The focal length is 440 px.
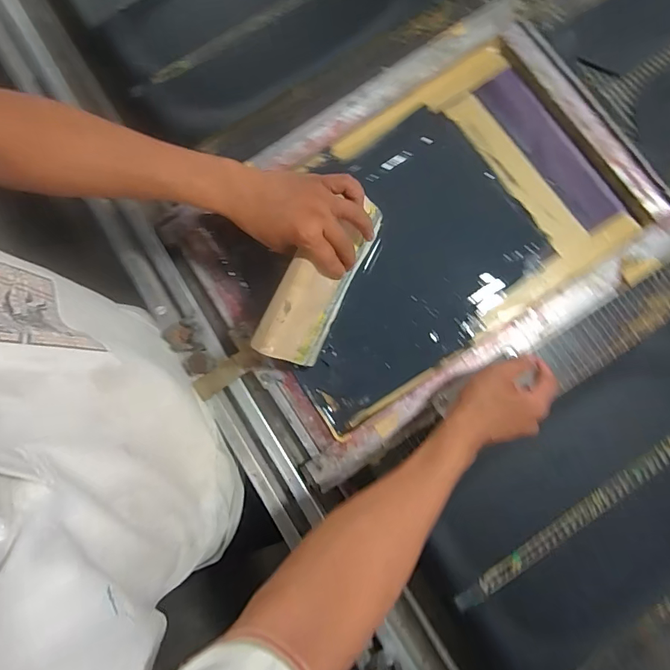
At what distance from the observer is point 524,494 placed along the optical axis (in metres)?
0.53

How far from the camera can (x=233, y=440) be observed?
0.54 metres

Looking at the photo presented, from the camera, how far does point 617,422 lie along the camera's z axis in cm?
52.9

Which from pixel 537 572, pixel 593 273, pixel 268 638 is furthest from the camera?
pixel 537 572

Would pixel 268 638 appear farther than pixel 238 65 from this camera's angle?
No

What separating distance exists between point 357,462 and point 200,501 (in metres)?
0.18

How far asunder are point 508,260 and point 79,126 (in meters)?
0.49

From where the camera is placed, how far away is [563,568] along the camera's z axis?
0.58m

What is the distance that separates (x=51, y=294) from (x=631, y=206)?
2.100 feet

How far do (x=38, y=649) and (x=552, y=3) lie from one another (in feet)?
2.82

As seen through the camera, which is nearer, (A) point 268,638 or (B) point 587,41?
(A) point 268,638

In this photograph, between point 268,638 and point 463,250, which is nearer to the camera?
point 268,638

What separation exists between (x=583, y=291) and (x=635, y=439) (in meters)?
0.18

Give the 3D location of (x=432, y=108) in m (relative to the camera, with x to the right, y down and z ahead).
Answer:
(0.136, -0.316, 0.576)

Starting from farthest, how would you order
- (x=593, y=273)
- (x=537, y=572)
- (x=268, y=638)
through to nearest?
1. (x=537, y=572)
2. (x=593, y=273)
3. (x=268, y=638)

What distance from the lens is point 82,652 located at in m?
0.21

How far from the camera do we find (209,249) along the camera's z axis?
56.0cm

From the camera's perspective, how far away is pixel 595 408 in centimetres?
53.6

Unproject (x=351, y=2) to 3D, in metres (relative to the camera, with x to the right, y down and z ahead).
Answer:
(0.025, -0.505, 0.616)

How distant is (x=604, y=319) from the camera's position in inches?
22.20

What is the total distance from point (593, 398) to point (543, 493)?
132 mm

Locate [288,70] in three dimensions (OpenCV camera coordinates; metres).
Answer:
(-0.068, -0.388, 0.605)

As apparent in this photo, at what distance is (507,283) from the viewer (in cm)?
55.8
